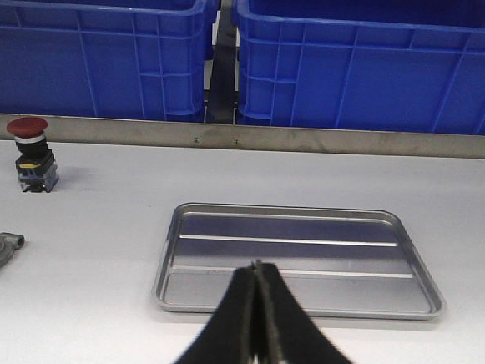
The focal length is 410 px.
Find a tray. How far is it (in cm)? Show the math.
Position in the image: (350, 264)
Opposite edges: (162, 256), (424, 265)
Apparent size = sqrt((424 - 162)^2 + (265 - 256)^2) = 262 px
Real size: about 23.5 cm
Distance = focal length * real size / apparent size = 410 * 23.5 / 262 = 36.8 cm
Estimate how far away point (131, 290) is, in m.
0.34
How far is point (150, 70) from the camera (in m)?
0.52
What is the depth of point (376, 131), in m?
0.57
